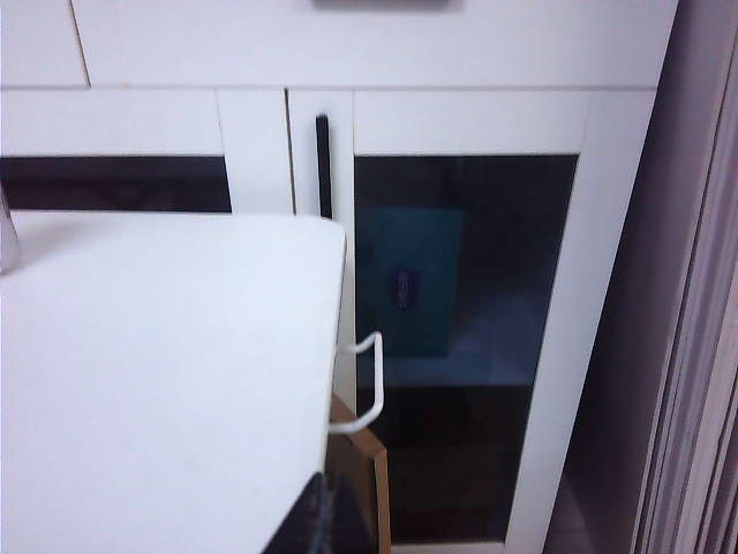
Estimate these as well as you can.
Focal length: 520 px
Could you tell me how far apart pixel column 80, row 97 and pixel column 615, row 122 really are? I need it in m.
0.574 m.

what's the real distance pixel column 688, row 392 to pixel column 90, row 166
I need it in m.
0.700 m.

So how far away from us is pixel column 114, row 79 in this picture? I need it in m.
0.537 m.

1.3 m — is pixel column 688, row 392 closer than that to the camera? (yes/no)
Yes.

Find the depth of pixel column 63, row 433. I need it in m.
0.274 m.

